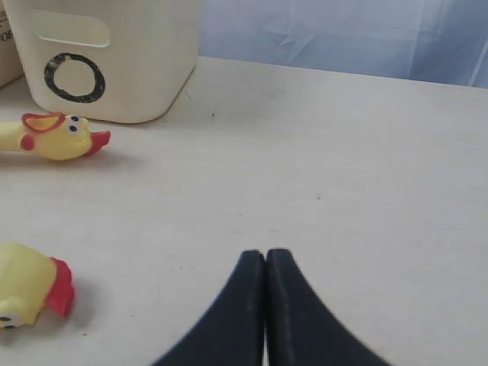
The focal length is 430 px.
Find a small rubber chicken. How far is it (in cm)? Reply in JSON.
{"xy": [52, 135], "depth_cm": 39.4}
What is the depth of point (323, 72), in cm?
67.0
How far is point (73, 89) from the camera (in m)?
0.464
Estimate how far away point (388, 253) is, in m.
0.366
